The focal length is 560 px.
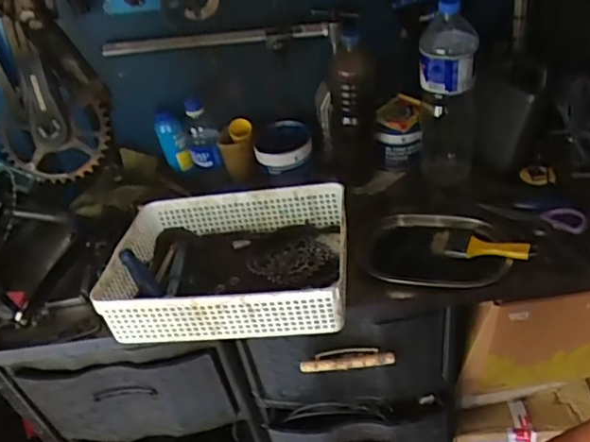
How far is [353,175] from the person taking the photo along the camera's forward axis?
3.331 feet

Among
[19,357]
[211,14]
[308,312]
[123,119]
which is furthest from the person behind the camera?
[123,119]

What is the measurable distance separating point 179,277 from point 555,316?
591 millimetres

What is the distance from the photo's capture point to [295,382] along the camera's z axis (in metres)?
0.905

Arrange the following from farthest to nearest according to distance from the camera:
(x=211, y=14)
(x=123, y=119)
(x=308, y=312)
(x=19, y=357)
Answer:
(x=123, y=119), (x=211, y=14), (x=19, y=357), (x=308, y=312)

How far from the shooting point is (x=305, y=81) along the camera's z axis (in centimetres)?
96.4

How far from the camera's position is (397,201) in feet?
3.116

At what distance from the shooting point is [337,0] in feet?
3.165

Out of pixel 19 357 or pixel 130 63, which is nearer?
pixel 19 357

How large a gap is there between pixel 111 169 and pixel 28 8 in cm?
22.7

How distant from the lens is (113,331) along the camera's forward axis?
742mm

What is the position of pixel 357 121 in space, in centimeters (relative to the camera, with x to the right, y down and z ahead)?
(10.4, -16.5, 91.5)

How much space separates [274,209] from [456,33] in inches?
15.90

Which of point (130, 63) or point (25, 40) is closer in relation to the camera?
point (25, 40)

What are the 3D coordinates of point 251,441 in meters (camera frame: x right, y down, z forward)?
(-0.079, 0.401, 1.016)

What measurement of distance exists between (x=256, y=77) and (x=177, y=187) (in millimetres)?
241

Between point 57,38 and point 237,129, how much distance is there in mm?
393

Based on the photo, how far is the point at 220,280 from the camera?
82.6 centimetres

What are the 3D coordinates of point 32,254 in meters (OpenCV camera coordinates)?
(-0.461, 0.059, 1.001)

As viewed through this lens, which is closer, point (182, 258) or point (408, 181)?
point (182, 258)

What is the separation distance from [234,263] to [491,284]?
0.377m

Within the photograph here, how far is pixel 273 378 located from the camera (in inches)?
35.89

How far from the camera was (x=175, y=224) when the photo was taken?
928mm
